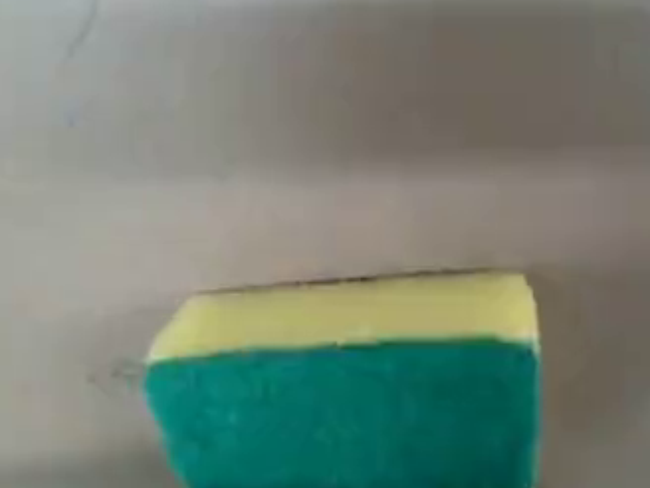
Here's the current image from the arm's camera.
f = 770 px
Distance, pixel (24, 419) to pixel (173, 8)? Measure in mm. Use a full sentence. The vector from pixel (24, 419) to pixel (173, 8) has a length of 94 mm.
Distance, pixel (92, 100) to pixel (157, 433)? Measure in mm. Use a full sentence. The vector from pixel (92, 100) to pixel (157, 433) has a length of 71 mm.
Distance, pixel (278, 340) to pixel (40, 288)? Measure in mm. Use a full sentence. The vector from pixel (278, 340) to pixel (40, 288) has a length of 60 mm.
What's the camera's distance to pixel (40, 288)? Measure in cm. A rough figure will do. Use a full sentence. From where the picture was taken, pixel (40, 288) is about 16 cm away.
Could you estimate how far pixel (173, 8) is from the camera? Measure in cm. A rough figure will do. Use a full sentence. From where the picture was taken, pixel (173, 8) is about 14 cm away.
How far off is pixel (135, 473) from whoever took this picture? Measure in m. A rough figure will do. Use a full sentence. The camera sees pixel (135, 473) at a depth of 0.17 m.
